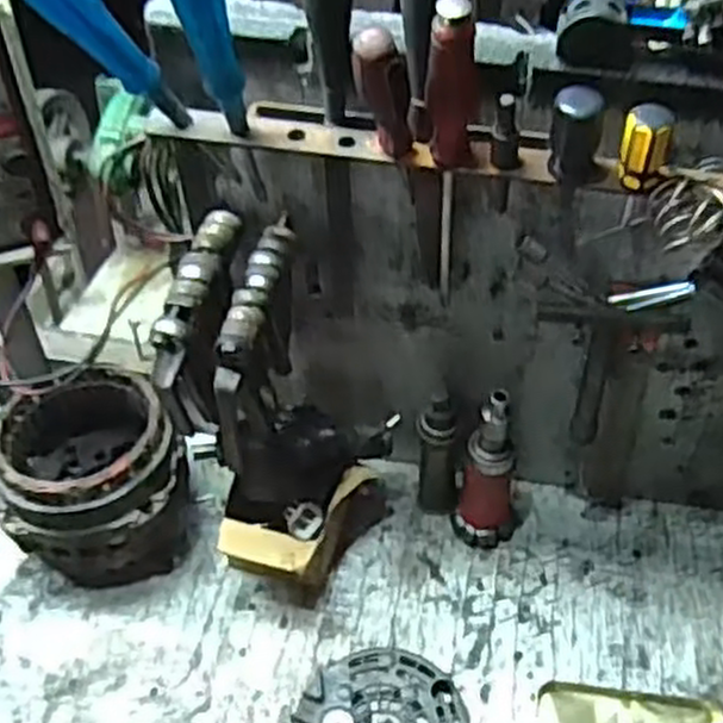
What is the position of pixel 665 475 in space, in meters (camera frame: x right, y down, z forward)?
(0.241, 0.090, 0.728)

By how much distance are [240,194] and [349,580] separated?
308 millimetres

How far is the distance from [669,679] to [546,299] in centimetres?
29.5

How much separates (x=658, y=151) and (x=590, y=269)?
0.430ft

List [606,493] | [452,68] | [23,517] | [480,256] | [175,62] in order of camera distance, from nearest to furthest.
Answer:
[452,68] < [175,62] < [480,256] < [23,517] < [606,493]

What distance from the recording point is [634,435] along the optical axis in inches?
27.49

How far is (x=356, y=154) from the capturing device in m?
0.52

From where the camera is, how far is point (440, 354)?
0.69 m

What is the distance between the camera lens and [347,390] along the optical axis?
73.8cm

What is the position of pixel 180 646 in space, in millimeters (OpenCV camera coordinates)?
(-129, 204, 700)

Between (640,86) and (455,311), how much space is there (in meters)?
0.22

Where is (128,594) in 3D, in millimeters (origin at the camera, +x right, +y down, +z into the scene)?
(-174, 174, 730)

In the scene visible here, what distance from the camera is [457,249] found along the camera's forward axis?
60.1 centimetres

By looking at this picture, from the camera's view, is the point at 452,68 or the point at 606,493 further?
the point at 606,493

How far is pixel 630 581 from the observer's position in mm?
715

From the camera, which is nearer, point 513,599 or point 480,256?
point 480,256

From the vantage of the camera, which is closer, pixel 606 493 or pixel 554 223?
pixel 554 223

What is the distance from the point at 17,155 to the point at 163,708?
38.3 cm

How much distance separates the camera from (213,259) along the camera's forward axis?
587mm

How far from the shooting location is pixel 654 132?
0.45 meters

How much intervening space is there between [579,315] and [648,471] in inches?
8.44

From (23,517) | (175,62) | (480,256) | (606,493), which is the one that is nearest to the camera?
(175,62)

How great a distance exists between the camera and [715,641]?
0.68 meters
